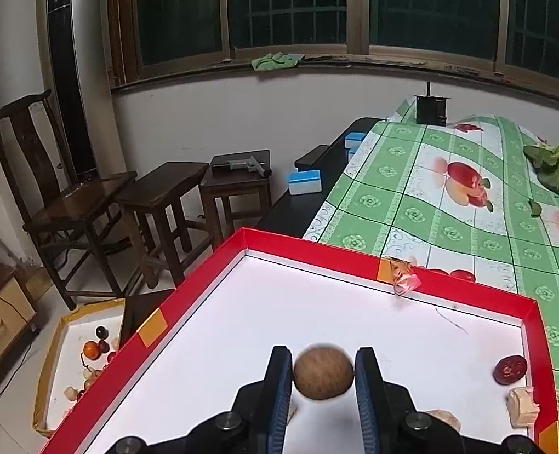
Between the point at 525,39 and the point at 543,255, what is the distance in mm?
1458

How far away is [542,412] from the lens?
0.13 m

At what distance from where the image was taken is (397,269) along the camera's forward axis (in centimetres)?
24.1

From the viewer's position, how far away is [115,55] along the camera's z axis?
5.138 ft

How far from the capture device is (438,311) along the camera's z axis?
0.776 ft

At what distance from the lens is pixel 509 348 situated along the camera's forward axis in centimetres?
19.5

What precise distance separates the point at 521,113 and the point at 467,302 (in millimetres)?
1308

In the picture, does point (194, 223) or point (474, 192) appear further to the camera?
point (194, 223)

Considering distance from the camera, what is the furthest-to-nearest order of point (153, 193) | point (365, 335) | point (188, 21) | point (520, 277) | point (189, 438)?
point (188, 21) > point (153, 193) > point (520, 277) > point (365, 335) > point (189, 438)

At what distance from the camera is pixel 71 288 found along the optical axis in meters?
1.47

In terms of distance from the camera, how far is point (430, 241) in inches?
12.81

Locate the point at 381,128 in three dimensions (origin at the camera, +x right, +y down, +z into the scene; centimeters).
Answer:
(15.3, -15.5, 49.2)

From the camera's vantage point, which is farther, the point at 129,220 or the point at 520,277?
the point at 129,220

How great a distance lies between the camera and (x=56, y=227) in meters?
1.18

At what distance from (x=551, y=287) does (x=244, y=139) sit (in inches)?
58.83

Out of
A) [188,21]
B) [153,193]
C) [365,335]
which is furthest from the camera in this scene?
[188,21]

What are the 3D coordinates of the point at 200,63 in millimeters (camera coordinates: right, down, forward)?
(-421, -839, 1562)

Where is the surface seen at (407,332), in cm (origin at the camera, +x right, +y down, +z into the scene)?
(9.1, 7.5, 22.1)

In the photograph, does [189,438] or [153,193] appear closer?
[189,438]

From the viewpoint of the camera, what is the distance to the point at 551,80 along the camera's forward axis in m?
1.04

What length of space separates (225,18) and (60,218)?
1150 mm

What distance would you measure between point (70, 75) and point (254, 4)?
95.1 cm

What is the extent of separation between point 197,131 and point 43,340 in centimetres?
126.1
